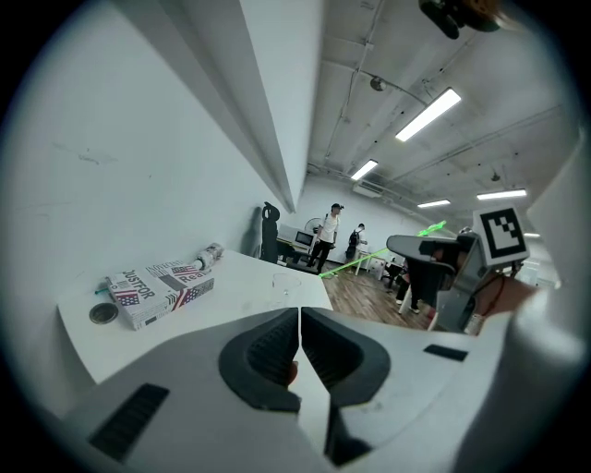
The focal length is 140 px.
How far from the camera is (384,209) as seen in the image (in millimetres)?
4615

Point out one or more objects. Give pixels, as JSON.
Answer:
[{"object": "cup", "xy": [282, 289]}]

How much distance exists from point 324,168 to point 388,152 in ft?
6.764

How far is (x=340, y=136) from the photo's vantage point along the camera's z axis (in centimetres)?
280.1

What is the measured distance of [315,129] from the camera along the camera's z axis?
8.638 ft

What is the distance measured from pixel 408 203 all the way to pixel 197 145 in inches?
238.54

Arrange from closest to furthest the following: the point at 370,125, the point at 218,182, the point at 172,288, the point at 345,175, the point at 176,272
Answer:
the point at 172,288 → the point at 176,272 → the point at 218,182 → the point at 370,125 → the point at 345,175

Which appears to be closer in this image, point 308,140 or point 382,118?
point 382,118

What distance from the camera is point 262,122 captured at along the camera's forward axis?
0.596m

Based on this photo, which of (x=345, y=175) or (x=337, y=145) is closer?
(x=337, y=145)

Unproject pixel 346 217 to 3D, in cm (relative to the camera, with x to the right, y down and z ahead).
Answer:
(179.2, -67.5, 480.5)

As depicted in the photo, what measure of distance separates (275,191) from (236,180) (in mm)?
1088

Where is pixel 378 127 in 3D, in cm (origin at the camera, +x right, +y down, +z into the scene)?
(165.4, -220.8, 216.7)

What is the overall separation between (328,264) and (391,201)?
3.240 meters

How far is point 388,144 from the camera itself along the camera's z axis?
2.525 metres

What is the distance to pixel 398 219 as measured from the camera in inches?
178.69

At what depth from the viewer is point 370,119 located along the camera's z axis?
202.4 centimetres

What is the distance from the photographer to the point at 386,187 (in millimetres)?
4107
